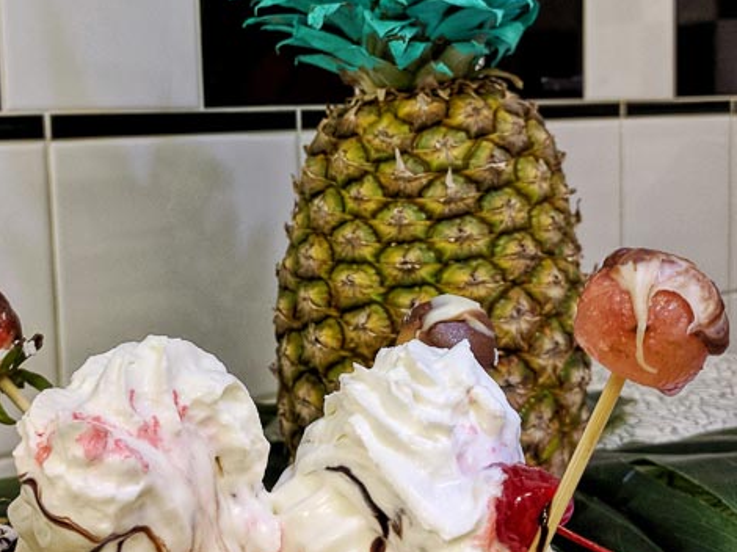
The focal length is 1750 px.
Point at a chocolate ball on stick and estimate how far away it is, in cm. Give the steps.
Position in the image: (452, 326)
Edges: (406, 315), (494, 337)
Apparent size = sqrt((494 - 406)^2 + (337 - 315)^2) = 91 px
Physical size ≈ 2.7 cm
Depth = focal length * physical size / apparent size = 1750 * 2.7 / 91 = 51.9 cm
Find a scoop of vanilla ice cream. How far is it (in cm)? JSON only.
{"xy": [141, 491], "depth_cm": 43.5}
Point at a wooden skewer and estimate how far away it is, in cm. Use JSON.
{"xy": [565, 490], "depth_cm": 44.0}
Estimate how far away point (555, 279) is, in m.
0.674
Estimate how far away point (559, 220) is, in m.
0.682
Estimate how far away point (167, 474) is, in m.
0.445
